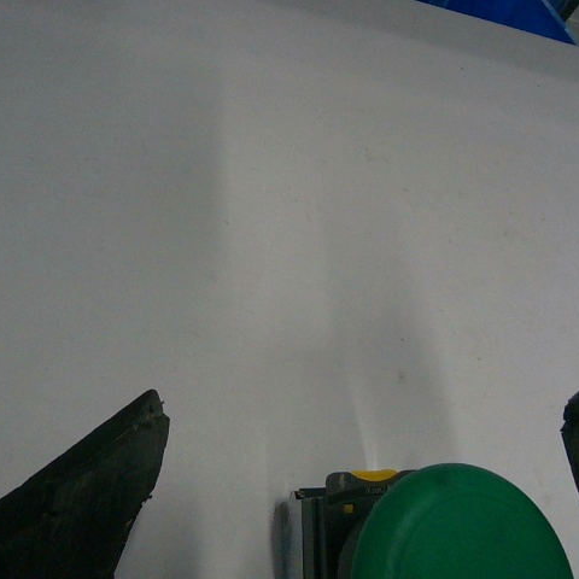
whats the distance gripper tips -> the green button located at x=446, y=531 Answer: 35 mm.
